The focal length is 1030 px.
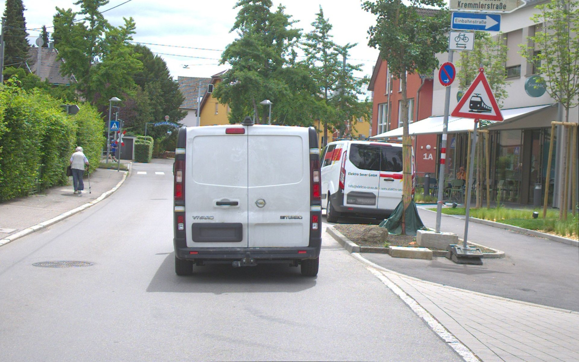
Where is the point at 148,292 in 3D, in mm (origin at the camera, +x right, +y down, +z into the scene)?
(-1601, 1317, 11875)

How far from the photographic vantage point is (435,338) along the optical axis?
30.0 feet

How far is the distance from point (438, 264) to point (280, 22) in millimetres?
52020

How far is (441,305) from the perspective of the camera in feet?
36.8

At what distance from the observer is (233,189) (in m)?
12.3

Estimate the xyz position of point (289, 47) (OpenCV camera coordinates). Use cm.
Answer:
(15, -818, 6568)

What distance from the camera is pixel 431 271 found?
14604 mm

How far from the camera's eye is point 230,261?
12.2 m

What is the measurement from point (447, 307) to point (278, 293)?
1.97 m

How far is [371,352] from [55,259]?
7.63 metres

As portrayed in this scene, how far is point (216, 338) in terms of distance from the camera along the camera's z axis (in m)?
8.93

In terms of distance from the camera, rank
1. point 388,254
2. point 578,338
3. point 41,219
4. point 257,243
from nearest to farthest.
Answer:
point 578,338
point 257,243
point 388,254
point 41,219

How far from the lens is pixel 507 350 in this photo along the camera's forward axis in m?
8.73

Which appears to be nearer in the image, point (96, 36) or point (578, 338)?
point (578, 338)

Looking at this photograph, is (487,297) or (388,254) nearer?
(487,297)

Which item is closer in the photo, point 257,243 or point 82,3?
point 257,243

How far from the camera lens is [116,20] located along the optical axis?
64.9 meters

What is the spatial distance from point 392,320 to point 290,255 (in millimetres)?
2398

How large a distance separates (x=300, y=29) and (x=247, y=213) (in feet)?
175

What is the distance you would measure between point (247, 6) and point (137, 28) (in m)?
7.42

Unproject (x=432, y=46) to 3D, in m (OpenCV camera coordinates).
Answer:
(2.72, -2.44, 19.39)

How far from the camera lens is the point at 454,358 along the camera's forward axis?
825 cm

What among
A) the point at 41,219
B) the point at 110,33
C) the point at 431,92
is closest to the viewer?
the point at 41,219
